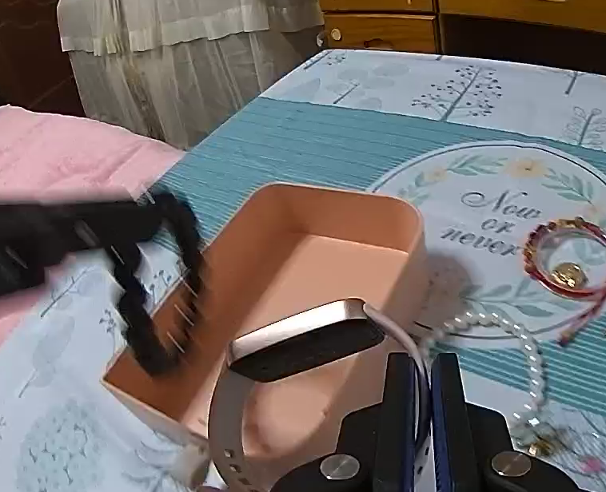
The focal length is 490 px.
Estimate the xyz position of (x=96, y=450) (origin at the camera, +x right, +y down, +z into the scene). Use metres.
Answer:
(-0.138, 0.125, 0.273)

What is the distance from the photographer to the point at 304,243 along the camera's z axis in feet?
1.14

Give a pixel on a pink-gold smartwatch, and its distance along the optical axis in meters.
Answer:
[301,341], 0.127 meters

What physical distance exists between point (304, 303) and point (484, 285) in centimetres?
11.2

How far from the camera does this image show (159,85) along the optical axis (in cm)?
160.2

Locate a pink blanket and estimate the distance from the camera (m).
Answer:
(21, 181), 0.956 m

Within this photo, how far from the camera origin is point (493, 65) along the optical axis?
48.3 centimetres

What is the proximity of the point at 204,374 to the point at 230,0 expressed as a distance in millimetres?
1156

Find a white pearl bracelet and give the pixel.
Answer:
(516,341)

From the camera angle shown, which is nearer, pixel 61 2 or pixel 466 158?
pixel 466 158

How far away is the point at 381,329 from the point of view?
125mm

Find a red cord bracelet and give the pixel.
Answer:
(572, 257)

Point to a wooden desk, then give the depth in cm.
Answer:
(556, 5), 75.8 cm

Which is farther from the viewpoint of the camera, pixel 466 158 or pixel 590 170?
pixel 466 158

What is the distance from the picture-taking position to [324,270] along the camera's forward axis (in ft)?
1.06

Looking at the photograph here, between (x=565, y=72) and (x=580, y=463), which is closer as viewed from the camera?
(x=580, y=463)

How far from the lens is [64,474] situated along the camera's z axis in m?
0.27

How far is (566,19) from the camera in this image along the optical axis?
76.2 centimetres

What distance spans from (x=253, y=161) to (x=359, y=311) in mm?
354

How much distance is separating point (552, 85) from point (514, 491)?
18.29 inches

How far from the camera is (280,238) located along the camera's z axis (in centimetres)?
35.2

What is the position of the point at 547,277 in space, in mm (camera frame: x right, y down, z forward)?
(143, 19, 262)
